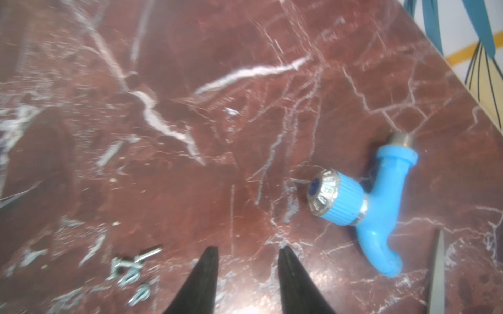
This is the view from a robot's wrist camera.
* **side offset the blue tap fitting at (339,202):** right: 0.067 m
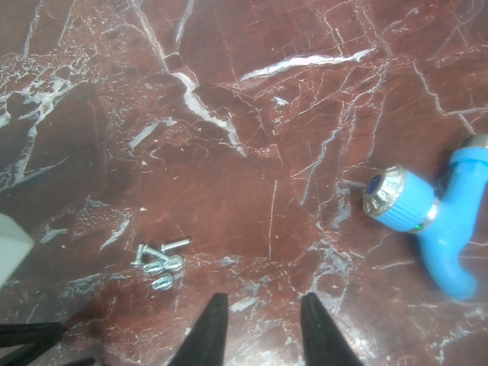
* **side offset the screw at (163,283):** left: 0.079 m
